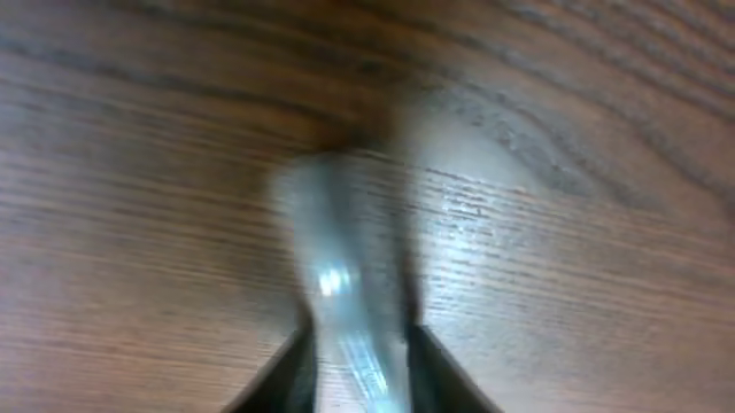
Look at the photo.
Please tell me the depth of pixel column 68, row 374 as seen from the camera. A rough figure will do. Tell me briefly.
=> That's 10 centimeters.
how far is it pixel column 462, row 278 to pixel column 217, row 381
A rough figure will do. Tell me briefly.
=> My estimate is 7 centimeters.
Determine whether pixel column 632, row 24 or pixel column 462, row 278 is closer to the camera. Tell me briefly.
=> Pretty sure it's pixel column 632, row 24.
